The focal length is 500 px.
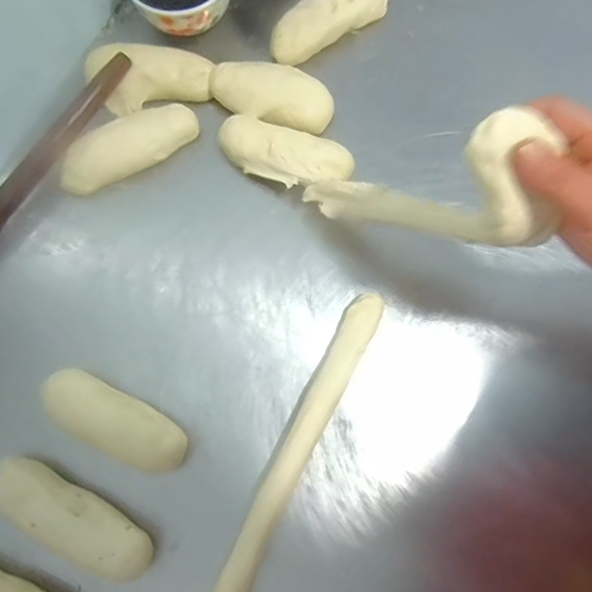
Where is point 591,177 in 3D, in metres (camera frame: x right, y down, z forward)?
(0.162, -0.065, 0.275)

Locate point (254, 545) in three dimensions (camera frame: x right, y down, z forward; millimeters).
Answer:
(-32, 194, 391)

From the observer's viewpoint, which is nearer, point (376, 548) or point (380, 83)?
point (376, 548)

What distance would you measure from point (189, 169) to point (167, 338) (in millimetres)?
170

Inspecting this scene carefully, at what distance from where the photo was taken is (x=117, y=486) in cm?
44.5

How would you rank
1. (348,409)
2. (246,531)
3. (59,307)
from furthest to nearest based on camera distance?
(59,307)
(348,409)
(246,531)

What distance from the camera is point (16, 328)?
487 mm

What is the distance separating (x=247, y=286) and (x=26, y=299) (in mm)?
218

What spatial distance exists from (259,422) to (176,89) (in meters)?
0.345

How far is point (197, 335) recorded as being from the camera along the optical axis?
0.462 meters

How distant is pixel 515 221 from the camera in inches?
11.65

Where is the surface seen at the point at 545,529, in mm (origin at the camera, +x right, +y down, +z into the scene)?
(213, 199, 429)

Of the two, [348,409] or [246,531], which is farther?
[348,409]

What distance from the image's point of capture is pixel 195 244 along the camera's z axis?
0.489 metres

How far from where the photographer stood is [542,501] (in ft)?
1.421

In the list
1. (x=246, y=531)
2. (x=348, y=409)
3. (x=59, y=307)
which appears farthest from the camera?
(x=59, y=307)

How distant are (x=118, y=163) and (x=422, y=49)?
1.137 ft

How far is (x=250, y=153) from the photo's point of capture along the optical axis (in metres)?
0.479

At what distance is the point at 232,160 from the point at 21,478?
33.4 centimetres

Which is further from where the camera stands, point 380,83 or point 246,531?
point 380,83

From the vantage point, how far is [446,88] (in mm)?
547

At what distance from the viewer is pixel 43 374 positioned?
1.583 ft

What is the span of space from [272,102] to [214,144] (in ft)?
0.234
